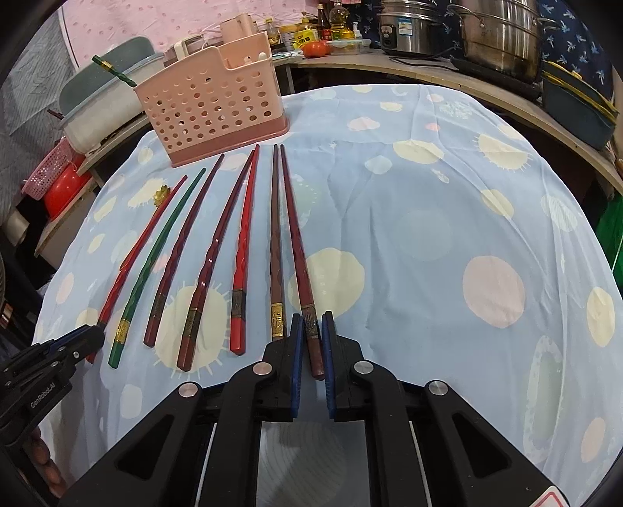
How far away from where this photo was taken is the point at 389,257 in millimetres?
142

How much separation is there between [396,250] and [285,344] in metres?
0.090

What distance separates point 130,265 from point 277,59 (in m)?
0.861

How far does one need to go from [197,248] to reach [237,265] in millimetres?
48

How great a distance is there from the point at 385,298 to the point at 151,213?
259mm

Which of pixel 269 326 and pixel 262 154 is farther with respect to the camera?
pixel 262 154

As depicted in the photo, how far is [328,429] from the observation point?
0.298ft

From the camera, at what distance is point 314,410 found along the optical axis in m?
0.098

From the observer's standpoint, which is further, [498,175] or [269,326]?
[498,175]

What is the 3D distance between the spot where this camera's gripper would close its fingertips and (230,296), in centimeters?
5.8

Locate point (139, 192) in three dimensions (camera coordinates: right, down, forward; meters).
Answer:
(-0.249, -0.100, 0.270)

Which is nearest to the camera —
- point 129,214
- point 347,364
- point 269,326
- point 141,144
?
point 347,364

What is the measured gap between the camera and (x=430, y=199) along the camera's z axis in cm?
16.2

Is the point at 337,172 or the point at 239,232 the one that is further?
the point at 337,172

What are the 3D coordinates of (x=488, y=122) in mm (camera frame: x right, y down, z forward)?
(240, -191, 223)

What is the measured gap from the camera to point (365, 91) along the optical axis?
1.057 feet

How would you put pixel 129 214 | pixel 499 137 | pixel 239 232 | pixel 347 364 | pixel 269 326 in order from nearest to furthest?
pixel 347 364 → pixel 269 326 → pixel 239 232 → pixel 499 137 → pixel 129 214

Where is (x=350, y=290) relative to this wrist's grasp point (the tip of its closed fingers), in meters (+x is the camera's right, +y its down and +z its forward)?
(0.020, -0.021, 0.006)

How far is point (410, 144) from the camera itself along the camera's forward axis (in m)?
0.209

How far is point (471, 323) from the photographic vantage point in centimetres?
10.7

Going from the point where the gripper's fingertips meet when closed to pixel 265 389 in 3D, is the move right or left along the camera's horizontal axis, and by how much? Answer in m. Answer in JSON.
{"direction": "left", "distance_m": 0.017}

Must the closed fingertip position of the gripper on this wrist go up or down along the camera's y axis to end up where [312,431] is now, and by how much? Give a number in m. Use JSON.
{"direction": "down", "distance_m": 0.041}

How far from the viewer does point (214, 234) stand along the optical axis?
0.180 meters

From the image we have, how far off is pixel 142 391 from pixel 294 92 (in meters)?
0.974

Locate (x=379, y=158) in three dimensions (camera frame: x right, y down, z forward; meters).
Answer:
(0.060, -0.094, 0.201)

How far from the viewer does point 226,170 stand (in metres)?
0.243

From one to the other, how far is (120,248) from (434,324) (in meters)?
0.299
